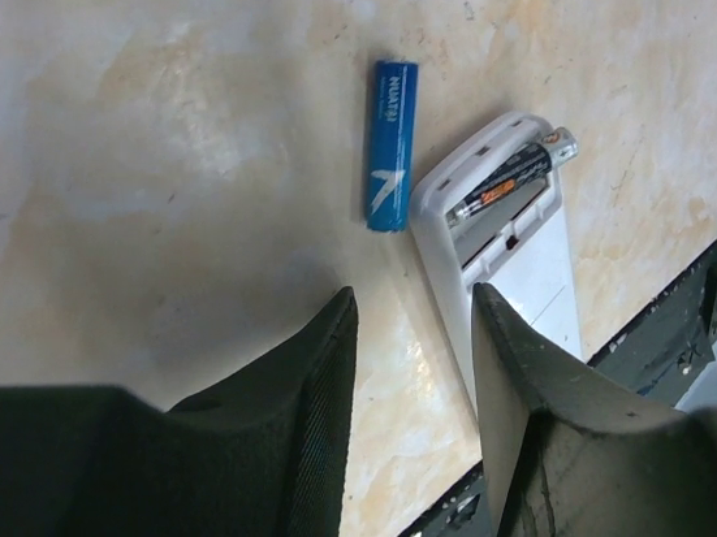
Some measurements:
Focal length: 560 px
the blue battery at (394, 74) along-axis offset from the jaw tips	30 mm.
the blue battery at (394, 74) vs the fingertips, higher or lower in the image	Higher.
